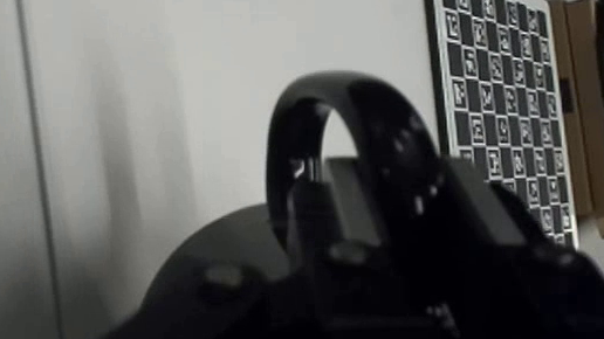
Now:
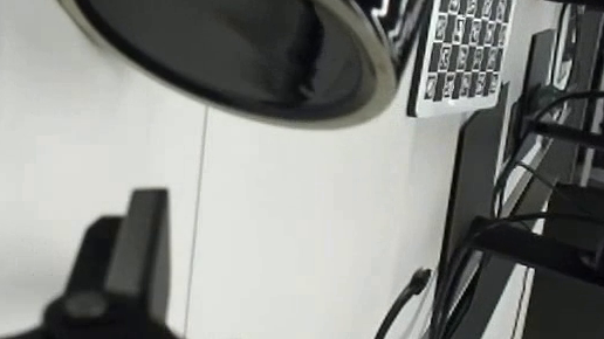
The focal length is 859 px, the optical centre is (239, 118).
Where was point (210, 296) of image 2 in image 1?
out of view
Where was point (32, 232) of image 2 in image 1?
out of view
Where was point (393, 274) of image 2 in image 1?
out of view
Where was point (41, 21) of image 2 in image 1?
out of view
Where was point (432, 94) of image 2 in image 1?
out of view
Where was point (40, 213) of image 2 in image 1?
out of view
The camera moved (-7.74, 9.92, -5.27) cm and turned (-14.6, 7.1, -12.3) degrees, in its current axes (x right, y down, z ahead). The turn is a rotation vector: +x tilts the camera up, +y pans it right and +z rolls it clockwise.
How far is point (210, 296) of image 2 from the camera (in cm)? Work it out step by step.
In image 1: out of view, so can't triangulate
Depth ≈ 33.5 cm
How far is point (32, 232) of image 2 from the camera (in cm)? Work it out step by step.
In image 1: out of view, so can't triangulate
Depth ≈ 22.2 cm
